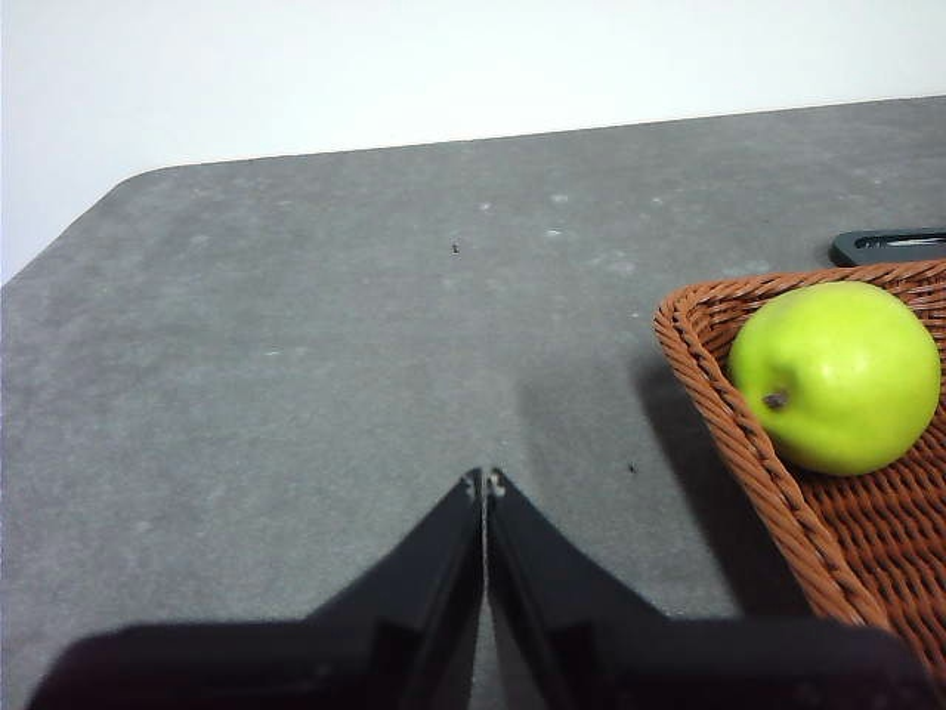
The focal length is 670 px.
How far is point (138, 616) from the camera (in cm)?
25.5
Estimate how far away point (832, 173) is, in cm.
58.1
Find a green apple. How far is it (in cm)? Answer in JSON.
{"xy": [832, 363], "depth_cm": 23.3}
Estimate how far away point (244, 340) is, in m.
0.414
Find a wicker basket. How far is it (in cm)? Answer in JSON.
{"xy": [862, 540], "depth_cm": 24.4}
